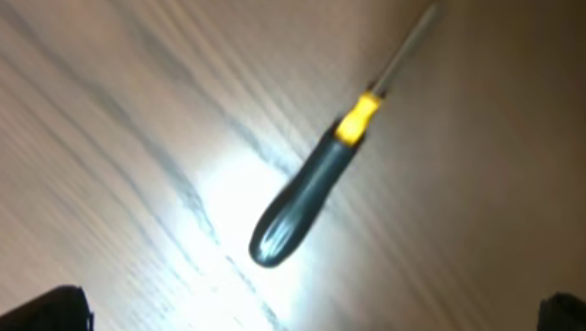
the spot at pixel column 416, row 117 depth value = 217mm
depth to the spot at pixel column 305, row 137 = 229mm
depth at the spot at pixel column 493, row 311 = 232mm
measured distance the spot at pixel column 168, row 235 to the spot at pixel column 493, row 311 = 176mm
the spot at pixel column 372, row 44 to the spot at pixel column 512, row 328 straight line = 160mm
closest between the spot at pixel column 168, row 235 and the spot at pixel column 372, row 44 = The spot at pixel column 372, row 44
3D distance between the spot at pixel column 416, row 117 and the spot at pixel column 356, row 287 = 94mm
